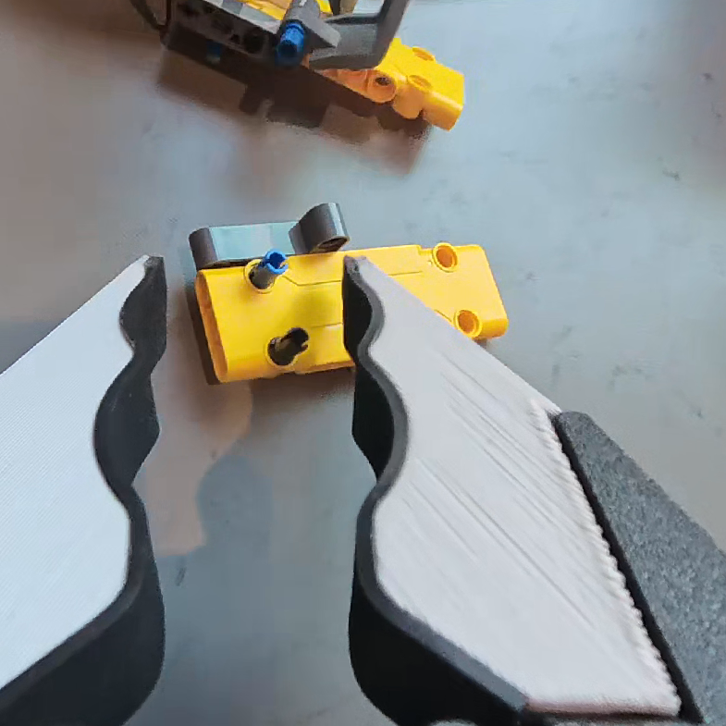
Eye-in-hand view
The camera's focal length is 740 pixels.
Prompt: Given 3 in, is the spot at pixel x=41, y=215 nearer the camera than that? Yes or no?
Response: no

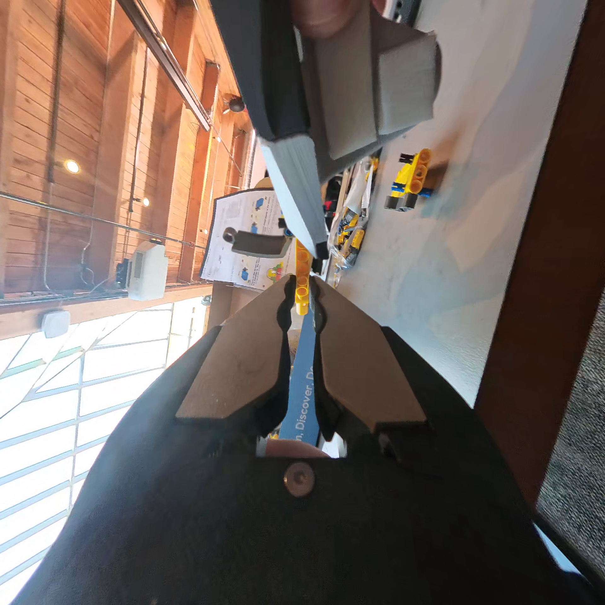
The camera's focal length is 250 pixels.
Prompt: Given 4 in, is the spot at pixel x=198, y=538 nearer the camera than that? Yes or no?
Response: yes

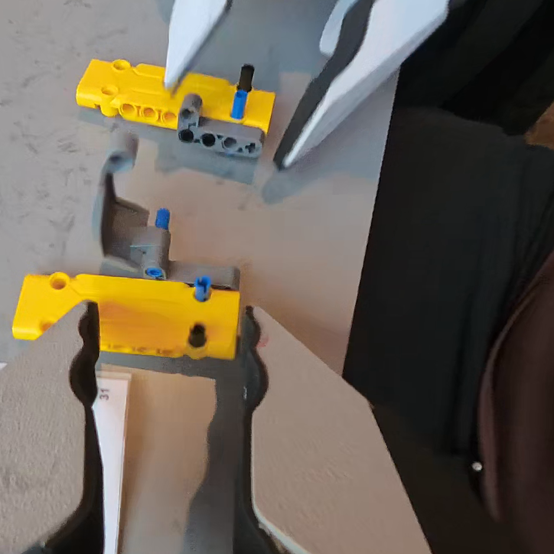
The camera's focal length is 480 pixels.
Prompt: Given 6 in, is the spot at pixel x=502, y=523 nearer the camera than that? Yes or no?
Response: no

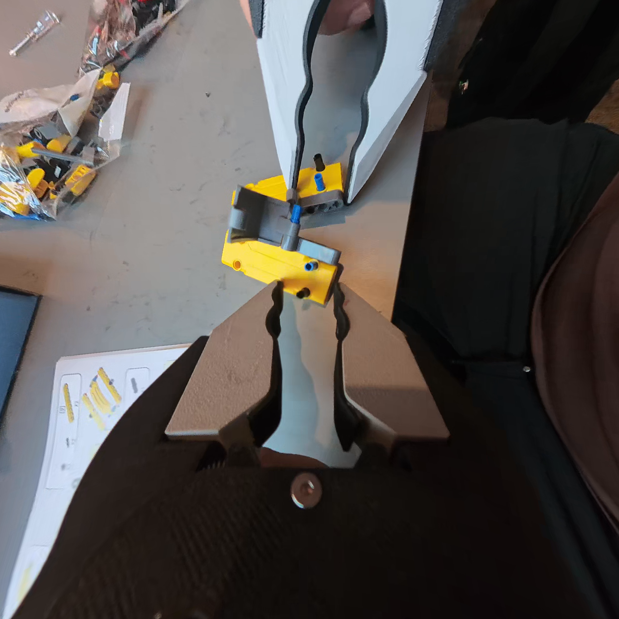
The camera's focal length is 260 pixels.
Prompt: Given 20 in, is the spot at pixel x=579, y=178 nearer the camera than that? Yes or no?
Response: yes

